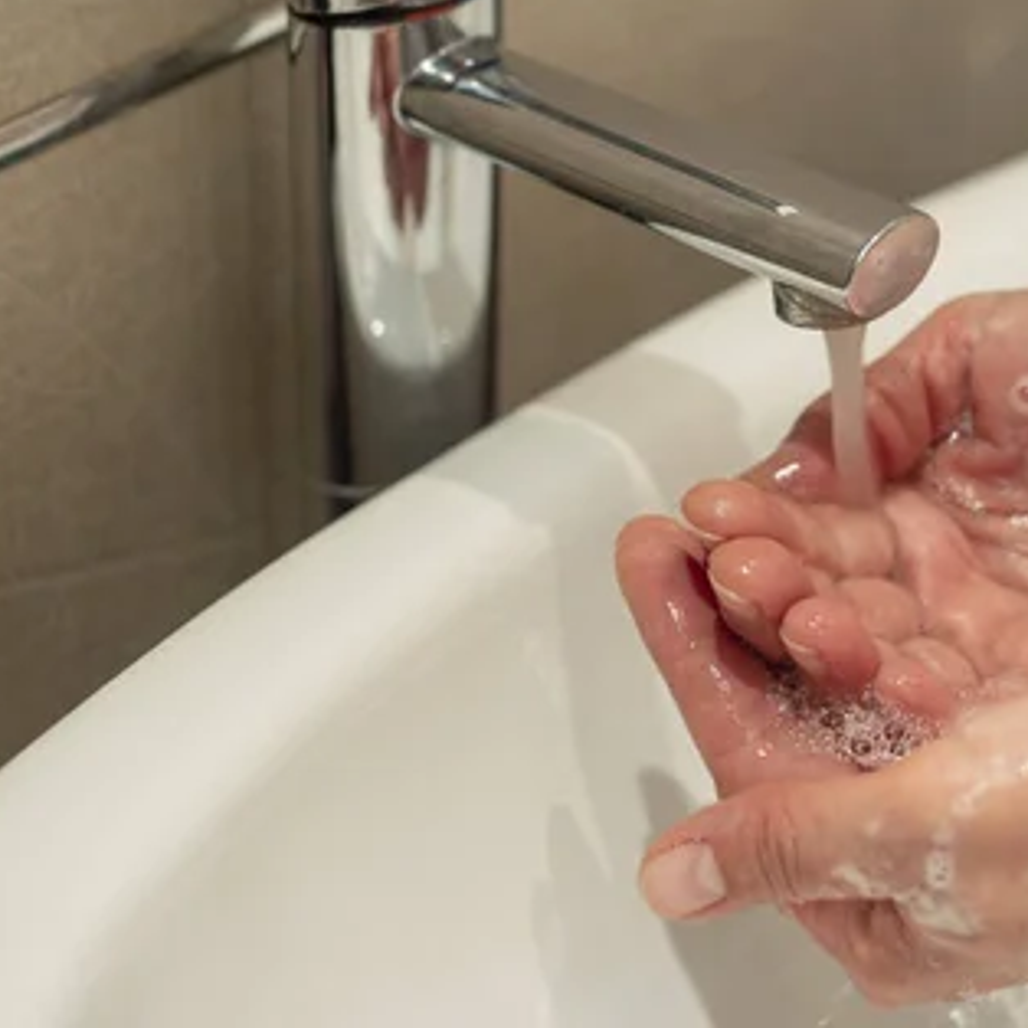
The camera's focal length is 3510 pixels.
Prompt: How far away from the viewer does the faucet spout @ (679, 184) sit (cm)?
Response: It's about 81.9 cm away.

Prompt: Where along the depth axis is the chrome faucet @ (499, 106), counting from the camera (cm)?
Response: About 85.2 cm.

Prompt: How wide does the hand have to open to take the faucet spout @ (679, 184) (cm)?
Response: Just about 2.7 cm.

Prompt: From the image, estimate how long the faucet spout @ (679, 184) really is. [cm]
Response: It measures roughly 12.7 cm.

